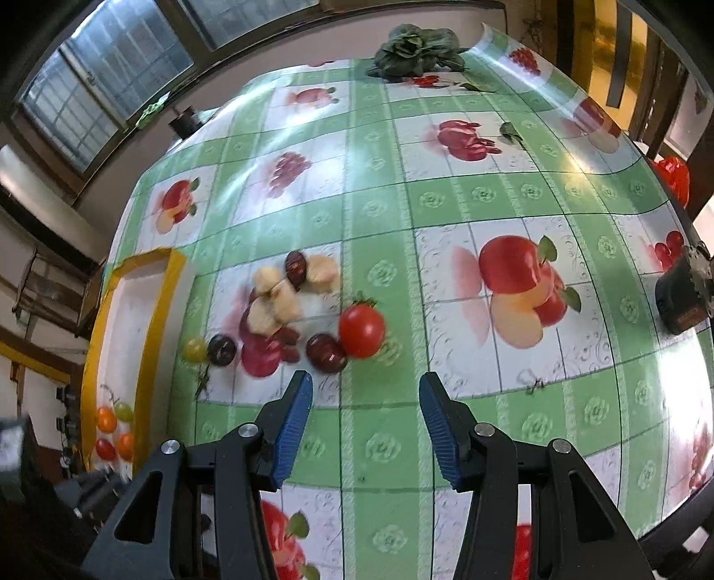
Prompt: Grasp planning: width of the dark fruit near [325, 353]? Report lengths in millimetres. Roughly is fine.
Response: 22

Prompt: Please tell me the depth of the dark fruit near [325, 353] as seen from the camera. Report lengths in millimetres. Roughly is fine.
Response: 172

